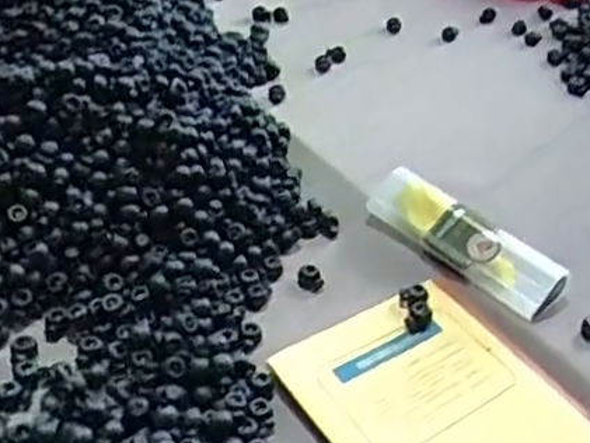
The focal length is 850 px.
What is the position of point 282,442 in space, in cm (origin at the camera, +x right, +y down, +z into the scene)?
(-0.7, 12.7, 49.5)

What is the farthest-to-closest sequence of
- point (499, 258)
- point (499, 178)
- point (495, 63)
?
point (495, 63) → point (499, 178) → point (499, 258)

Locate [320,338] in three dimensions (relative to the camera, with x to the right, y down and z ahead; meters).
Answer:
(0.017, 0.076, 0.555)

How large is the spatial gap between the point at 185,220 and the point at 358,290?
12.9cm

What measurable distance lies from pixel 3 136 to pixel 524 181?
0.394m

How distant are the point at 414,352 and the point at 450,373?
0.028 metres

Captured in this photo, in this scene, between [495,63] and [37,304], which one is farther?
[495,63]

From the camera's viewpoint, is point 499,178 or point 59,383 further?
point 499,178

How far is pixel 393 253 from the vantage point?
61.7 cm

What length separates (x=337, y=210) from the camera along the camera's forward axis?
660mm

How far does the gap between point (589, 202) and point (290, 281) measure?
0.249m

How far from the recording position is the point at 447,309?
0.570 m

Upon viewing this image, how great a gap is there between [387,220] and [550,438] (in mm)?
204

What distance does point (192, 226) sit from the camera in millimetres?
597

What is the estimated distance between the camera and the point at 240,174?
643 millimetres

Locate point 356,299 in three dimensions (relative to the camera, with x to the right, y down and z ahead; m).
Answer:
(0.043, 0.054, 0.591)

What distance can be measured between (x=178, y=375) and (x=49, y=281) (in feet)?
0.391

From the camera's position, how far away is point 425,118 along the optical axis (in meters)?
0.766

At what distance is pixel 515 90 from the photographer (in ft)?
2.626

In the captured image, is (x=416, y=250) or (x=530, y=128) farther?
(x=530, y=128)

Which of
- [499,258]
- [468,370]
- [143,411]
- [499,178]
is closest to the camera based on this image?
[143,411]

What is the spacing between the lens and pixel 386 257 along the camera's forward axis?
616 millimetres

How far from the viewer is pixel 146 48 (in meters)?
0.706
